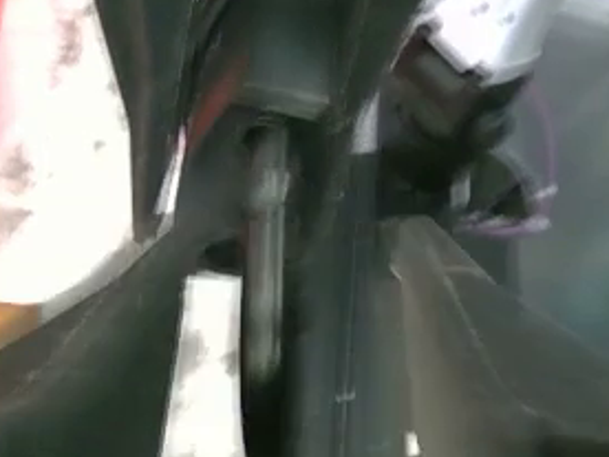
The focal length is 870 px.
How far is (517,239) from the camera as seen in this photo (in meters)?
0.675

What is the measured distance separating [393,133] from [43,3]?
30.3 cm

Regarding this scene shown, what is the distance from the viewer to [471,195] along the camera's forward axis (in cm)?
67.9

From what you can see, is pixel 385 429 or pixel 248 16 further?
pixel 385 429

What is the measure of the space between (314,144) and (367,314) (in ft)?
1.455

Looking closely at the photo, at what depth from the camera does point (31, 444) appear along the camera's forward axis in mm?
78

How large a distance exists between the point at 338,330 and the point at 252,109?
447 mm

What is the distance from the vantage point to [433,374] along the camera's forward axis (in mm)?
103

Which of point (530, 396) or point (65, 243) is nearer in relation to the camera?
point (530, 396)

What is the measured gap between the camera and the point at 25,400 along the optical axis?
77 millimetres

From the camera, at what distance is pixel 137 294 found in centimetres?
11.6

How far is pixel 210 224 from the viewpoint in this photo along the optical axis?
0.153m

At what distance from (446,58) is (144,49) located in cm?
41.5

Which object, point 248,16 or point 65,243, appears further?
point 65,243

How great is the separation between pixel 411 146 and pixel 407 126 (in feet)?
0.052

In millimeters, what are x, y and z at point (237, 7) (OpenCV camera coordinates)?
(-14, -45, 172)

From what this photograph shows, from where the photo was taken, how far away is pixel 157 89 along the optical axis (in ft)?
0.567

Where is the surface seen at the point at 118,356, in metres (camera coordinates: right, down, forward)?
(-0.022, 0.015, 0.106)

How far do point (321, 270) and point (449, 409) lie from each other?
0.526 meters

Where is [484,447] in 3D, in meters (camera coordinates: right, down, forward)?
(0.014, 0.017, 0.071)

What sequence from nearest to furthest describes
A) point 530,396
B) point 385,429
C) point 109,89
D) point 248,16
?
point 530,396 < point 248,16 < point 385,429 < point 109,89

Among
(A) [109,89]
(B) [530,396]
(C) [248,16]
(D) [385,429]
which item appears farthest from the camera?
(A) [109,89]

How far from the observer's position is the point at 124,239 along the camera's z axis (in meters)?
0.588
